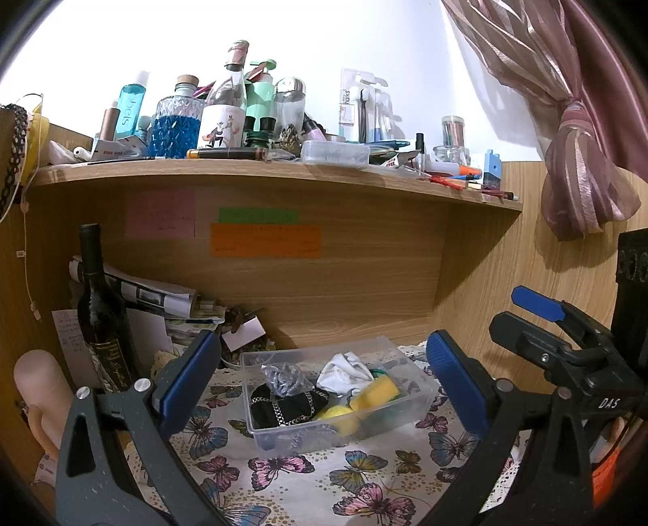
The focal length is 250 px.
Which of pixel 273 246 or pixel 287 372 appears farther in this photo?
pixel 273 246

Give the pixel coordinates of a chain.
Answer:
(276, 408)

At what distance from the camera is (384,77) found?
0.45 metres

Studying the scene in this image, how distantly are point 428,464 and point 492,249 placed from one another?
0.41 meters

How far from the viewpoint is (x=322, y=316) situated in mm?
519

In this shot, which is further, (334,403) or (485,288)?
(485,288)

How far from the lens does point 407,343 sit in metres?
0.61

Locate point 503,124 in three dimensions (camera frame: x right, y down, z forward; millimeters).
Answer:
(406, -310, 387)

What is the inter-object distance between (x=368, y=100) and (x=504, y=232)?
362 millimetres

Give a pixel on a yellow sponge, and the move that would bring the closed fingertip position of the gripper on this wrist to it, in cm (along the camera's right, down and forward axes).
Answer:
(374, 392), offset (6.6, 13.5, 15.6)

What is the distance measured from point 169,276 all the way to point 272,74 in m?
0.44

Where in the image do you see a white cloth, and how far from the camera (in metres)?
(344, 368), 0.326 metres

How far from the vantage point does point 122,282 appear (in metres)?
0.26

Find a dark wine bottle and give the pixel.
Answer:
[101,311]

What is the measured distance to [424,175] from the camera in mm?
280

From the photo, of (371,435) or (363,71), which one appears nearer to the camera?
(371,435)

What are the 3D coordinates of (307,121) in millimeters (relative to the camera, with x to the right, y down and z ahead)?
(-25, -213, 336)

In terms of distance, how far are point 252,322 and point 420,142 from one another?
0.38m

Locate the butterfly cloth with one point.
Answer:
(308, 481)

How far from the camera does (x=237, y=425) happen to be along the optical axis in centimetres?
28.1

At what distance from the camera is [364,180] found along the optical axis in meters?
0.25

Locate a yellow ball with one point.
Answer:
(338, 411)

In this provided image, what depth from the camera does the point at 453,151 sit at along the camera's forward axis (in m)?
0.39
